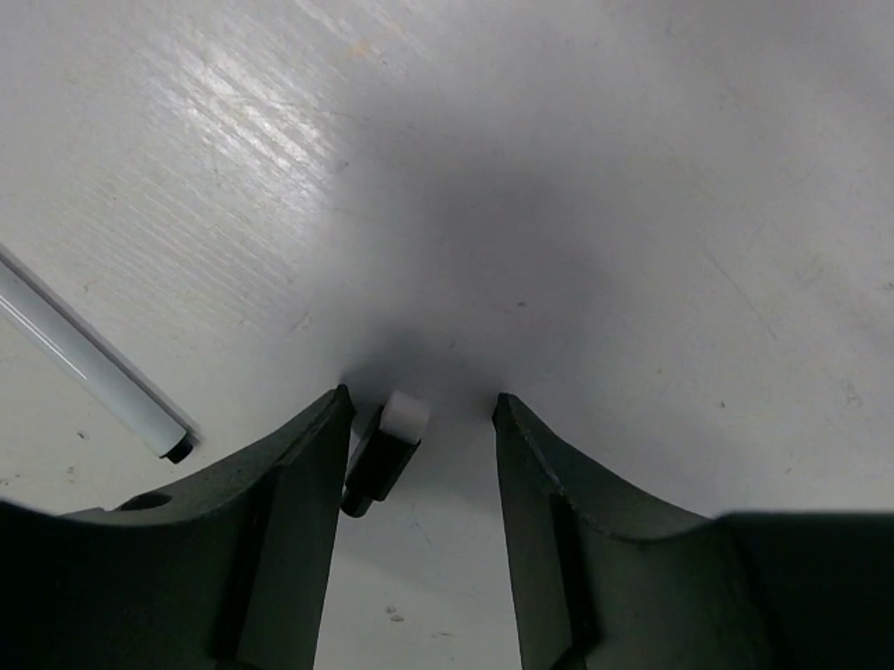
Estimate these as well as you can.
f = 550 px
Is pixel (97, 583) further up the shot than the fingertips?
no

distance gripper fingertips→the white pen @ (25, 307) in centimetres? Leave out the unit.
10.4

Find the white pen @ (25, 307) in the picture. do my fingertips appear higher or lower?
lower

